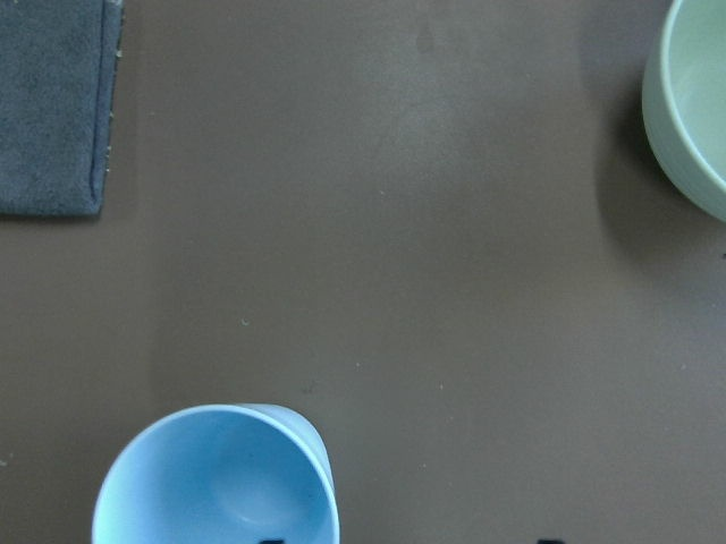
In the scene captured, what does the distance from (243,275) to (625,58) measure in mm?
222

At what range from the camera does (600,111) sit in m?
0.26

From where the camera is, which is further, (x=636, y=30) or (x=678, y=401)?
(x=636, y=30)

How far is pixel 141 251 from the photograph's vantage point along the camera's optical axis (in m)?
0.26

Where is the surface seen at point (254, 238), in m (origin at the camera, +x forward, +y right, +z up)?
(0.258, -0.054, 0.016)

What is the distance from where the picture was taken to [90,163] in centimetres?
25.2

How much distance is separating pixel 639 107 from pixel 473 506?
211 millimetres

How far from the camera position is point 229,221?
0.849 feet

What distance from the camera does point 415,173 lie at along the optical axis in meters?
0.26

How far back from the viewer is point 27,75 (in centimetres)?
25.9

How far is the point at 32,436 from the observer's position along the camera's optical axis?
24.7 cm

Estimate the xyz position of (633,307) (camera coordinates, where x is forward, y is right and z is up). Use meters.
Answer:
(0.251, 0.129, -0.018)

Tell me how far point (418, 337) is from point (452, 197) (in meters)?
0.07

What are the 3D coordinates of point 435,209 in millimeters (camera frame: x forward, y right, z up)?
(259, 35, 30)

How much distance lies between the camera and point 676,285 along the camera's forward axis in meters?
0.25

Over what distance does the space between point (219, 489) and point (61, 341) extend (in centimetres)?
10.4

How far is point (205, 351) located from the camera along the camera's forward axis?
0.824 feet

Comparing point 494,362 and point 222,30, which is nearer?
point 494,362

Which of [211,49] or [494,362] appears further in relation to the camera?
[211,49]

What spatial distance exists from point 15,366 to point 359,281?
170mm

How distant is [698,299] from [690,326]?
1.4cm
